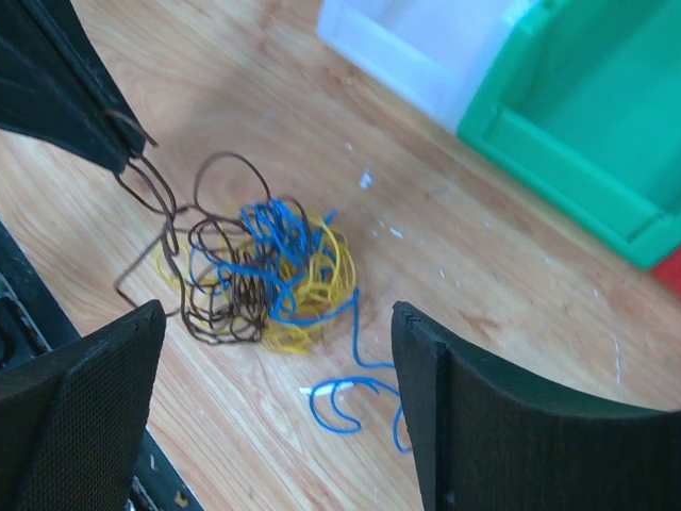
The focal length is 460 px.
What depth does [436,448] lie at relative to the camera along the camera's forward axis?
0.340 feet

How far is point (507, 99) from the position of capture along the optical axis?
0.845 ft

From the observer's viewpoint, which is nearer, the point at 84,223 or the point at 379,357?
the point at 379,357

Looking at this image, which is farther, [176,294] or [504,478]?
[176,294]

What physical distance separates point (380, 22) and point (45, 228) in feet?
1.022

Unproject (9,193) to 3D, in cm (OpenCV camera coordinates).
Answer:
(-29.2, -5.5, 37.5)

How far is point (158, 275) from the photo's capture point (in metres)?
0.326

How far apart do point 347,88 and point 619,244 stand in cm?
19.7

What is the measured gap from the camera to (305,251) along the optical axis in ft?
0.950

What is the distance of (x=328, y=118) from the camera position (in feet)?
1.070

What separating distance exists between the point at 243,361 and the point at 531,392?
244mm

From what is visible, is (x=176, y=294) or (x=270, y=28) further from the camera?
(x=270, y=28)

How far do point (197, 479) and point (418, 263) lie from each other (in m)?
0.198

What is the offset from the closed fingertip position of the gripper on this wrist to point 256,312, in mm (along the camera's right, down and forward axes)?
(-35, 19, 151)

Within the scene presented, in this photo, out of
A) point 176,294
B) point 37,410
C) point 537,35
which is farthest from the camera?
point 176,294

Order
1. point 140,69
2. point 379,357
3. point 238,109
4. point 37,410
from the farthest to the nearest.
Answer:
point 140,69
point 238,109
point 379,357
point 37,410

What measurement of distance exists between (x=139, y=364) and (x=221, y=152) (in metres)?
0.247

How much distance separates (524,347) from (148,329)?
0.703 ft

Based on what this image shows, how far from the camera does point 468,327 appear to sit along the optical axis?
10.88 inches

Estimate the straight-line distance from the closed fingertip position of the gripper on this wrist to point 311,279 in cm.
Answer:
14.0

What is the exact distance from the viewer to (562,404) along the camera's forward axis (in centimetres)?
7.2

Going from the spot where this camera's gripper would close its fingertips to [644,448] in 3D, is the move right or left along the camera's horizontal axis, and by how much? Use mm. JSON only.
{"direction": "right", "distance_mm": 51}

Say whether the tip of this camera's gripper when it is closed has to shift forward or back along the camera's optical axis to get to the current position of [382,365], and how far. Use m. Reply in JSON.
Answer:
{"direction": "forward", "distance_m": 0.133}

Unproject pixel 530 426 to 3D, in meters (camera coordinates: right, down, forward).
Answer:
(0.025, 0.023, 0.064)

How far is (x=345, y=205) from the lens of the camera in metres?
0.309

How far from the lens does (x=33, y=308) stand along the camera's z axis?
0.350m

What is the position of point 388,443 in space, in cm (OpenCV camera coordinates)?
(2.8, 10.9, 27.0)
